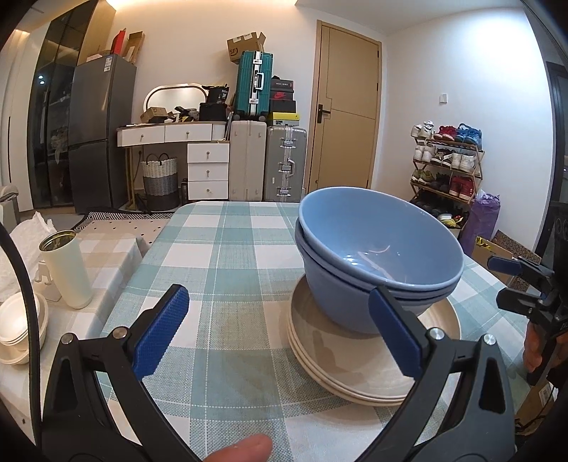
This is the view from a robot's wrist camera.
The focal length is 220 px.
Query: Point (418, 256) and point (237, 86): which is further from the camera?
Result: Point (237, 86)
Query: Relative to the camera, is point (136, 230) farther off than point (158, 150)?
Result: No
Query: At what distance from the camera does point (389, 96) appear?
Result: Roughly 230 centimeters
